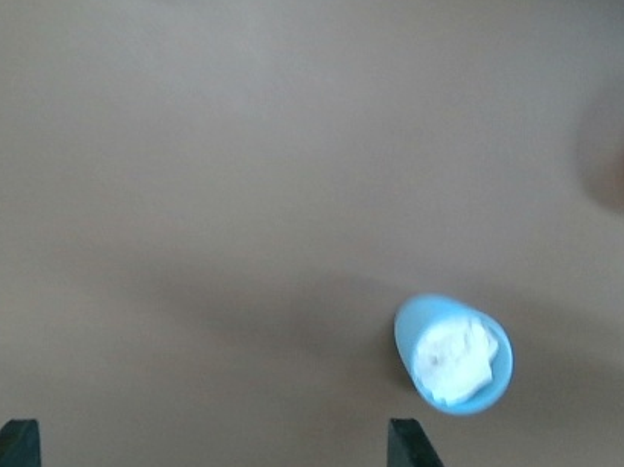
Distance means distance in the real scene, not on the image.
Straight-line distance, the spot at (26, 66) to the spot at (90, 193): 12.6 cm.
Measured from the camera, the spot at (149, 213) is 52.5 cm away.
Looking through the camera, the spot at (566, 168) is about 56.1 cm away.
Seen from the camera, the spot at (143, 309) lies at a depth of 53.7 cm.
Measured from the camera, the spot at (372, 364) is 56.9 cm away.
In camera coordinates, the spot at (280, 104) has a depth of 52.5 cm.
